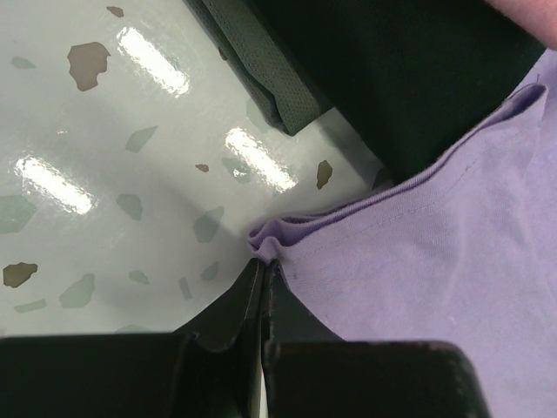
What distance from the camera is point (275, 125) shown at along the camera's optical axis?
0.460ft

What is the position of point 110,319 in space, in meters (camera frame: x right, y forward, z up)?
(-0.072, 0.139, -0.044)

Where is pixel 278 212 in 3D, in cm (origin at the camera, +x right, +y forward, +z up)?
(-0.2, 14.9, 0.0)

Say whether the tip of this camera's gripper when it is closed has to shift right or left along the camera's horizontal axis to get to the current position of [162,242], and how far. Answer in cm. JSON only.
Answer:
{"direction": "left", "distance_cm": 4.2}

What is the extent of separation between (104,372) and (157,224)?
11.0 centimetres

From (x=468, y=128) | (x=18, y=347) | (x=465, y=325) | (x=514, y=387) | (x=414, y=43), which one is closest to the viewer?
(x=18, y=347)

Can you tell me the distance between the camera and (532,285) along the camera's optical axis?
198 mm

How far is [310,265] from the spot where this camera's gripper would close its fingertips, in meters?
0.02

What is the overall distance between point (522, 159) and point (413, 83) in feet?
0.28

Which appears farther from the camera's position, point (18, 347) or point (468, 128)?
point (468, 128)

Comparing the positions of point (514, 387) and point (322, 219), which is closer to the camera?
point (322, 219)

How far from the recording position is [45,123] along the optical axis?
0.12m

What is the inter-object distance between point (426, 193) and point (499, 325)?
12.0 centimetres

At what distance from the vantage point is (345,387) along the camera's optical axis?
0.03 m

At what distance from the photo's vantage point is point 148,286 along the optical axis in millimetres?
141

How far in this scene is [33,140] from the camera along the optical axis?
0.12 m

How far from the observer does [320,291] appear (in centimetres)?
15.7

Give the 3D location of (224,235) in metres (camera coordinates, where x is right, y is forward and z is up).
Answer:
(-0.025, 0.145, -0.010)

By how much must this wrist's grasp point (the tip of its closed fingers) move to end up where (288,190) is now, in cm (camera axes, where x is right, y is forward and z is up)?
(1.0, 0.0, 3.4)

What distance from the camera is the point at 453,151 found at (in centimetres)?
13.1

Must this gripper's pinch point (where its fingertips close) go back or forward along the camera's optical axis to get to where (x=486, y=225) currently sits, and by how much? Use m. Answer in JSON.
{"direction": "forward", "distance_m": 0.023}

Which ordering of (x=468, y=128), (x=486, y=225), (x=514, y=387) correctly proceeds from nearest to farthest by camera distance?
(x=468, y=128), (x=486, y=225), (x=514, y=387)

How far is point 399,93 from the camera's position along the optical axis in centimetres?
10.9

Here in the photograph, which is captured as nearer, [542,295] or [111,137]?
[111,137]

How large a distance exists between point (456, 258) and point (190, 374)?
15.9 centimetres

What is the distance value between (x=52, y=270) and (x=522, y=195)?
21.8 centimetres

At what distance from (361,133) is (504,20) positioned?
58 mm
